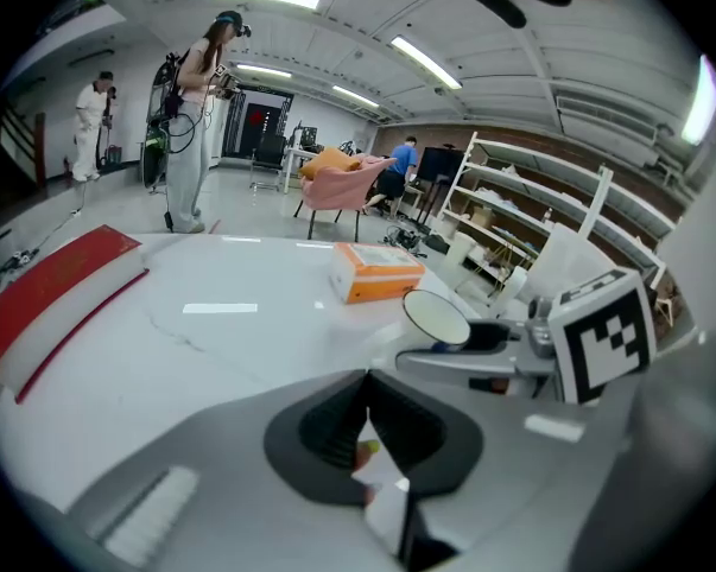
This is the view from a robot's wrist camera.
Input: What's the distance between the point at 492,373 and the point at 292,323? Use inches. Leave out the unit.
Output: 8.4
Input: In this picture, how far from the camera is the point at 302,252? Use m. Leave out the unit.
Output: 0.374
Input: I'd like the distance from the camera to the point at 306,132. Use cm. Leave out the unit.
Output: 223.1
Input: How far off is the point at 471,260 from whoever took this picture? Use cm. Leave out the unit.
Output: 230.2
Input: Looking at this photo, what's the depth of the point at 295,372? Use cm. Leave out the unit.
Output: 17.3
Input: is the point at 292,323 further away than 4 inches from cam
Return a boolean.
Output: true
